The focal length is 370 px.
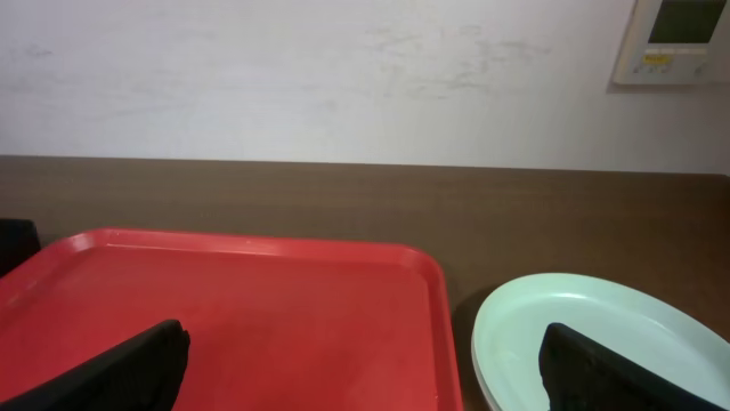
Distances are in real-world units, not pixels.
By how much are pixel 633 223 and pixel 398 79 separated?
37.1 centimetres

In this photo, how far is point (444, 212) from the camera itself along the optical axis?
487 millimetres

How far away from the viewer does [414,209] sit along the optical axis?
1.617 feet

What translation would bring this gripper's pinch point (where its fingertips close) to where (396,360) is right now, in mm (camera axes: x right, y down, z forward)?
(27, 86, 191)

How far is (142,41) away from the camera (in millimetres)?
555

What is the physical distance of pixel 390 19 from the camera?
0.52 meters

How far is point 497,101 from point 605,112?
16.7 centimetres

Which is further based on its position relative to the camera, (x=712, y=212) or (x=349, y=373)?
(x=712, y=212)

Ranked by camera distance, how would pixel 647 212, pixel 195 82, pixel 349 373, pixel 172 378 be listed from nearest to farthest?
pixel 172 378
pixel 349 373
pixel 647 212
pixel 195 82

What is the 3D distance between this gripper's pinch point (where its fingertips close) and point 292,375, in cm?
20.9

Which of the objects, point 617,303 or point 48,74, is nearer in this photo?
point 617,303

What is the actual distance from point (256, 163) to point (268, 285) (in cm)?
31.6

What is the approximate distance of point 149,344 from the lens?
7.9 cm

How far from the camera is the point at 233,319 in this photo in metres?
0.32

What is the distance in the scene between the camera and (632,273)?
38.0 centimetres

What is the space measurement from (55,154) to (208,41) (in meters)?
0.37

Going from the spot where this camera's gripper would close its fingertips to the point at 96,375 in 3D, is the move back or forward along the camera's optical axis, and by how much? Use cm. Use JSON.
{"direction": "back", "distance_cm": 3.0}

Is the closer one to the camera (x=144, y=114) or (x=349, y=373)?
(x=349, y=373)

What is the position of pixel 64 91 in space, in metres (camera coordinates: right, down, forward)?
(-0.488, -0.184, 0.601)

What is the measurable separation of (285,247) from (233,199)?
16.0 cm

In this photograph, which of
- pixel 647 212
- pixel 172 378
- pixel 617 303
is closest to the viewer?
pixel 172 378

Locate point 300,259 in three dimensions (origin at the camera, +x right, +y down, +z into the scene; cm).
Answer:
(-6.5, 6.0, 39.7)

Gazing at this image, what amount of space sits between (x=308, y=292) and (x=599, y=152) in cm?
52.7

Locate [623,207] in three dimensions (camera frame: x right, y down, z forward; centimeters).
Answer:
(35.8, 0.4, 50.2)

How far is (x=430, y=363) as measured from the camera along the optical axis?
0.931 ft

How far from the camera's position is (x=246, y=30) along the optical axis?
1.764ft

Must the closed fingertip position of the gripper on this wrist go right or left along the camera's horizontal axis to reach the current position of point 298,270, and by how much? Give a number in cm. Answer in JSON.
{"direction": "left", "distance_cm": 6.5}
